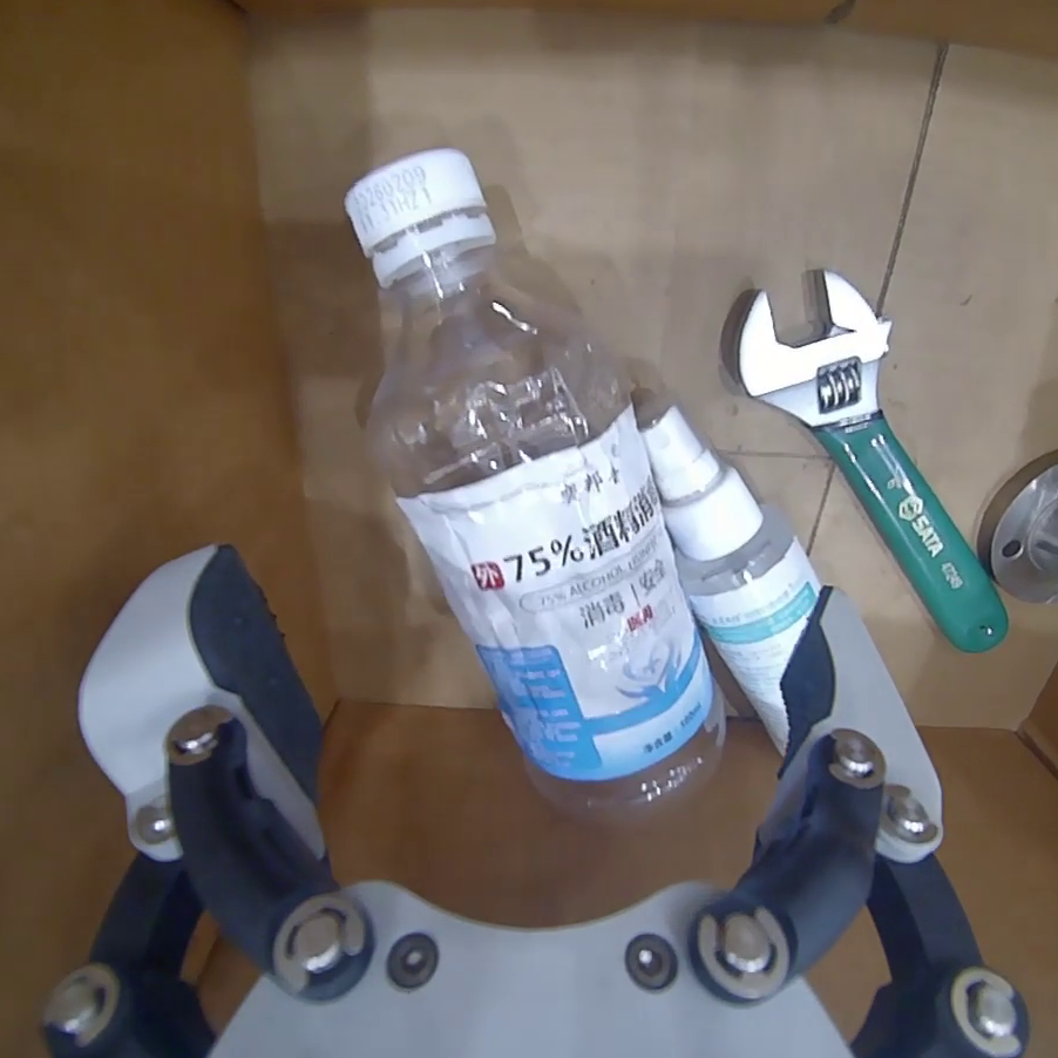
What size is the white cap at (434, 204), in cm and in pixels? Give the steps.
True size ≈ 3.0 cm
Opposite edges: (358, 236), (479, 187)
Size in the image = sqrt((479 - 358)^2 + (236 - 187)^2) = 131 px
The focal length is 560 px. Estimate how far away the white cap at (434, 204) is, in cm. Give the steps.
Distance from the camera = focal length * true size / size in the image = 560 * 3.0 / 131 = 12.8 cm
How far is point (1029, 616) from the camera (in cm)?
20.3
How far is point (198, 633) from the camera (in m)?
0.09
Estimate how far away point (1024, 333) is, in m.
0.16
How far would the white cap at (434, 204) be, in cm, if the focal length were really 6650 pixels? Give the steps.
Distance from the camera = focal length * true size / size in the image = 6650 * 3.0 / 131 = 152.3 cm
